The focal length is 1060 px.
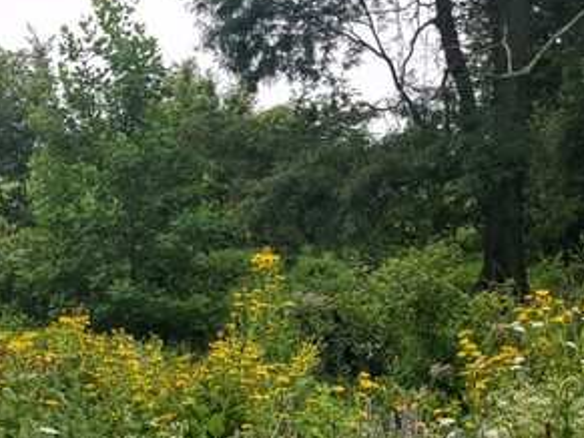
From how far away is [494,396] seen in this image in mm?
5341

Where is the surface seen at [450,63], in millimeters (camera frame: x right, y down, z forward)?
(2331, -2260, 15800)

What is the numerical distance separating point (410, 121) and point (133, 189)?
493cm

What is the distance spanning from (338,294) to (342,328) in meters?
0.74

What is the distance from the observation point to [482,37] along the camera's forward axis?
16700 millimetres

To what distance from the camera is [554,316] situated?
23.9 ft

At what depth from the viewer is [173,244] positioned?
12056 millimetres

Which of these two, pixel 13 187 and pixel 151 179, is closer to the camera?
pixel 151 179

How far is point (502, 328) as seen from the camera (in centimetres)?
752

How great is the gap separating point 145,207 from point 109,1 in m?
2.61

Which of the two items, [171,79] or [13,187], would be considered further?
[13,187]

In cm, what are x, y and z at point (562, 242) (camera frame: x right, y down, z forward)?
(396, 34, 1541)

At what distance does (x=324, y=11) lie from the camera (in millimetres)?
16261

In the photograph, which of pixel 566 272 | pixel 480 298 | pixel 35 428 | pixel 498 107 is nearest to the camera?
pixel 35 428

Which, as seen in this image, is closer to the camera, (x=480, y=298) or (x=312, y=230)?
(x=480, y=298)

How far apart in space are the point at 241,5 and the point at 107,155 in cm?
461

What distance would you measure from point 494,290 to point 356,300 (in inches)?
77.1

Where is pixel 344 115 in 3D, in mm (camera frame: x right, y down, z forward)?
(785, -1522, 16046)

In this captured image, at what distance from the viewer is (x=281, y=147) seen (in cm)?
1607

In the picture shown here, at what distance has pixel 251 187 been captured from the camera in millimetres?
15869

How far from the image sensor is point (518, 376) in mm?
5820

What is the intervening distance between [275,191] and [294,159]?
0.58 metres

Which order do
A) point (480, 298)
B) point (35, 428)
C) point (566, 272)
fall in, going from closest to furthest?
point (35, 428) < point (480, 298) < point (566, 272)
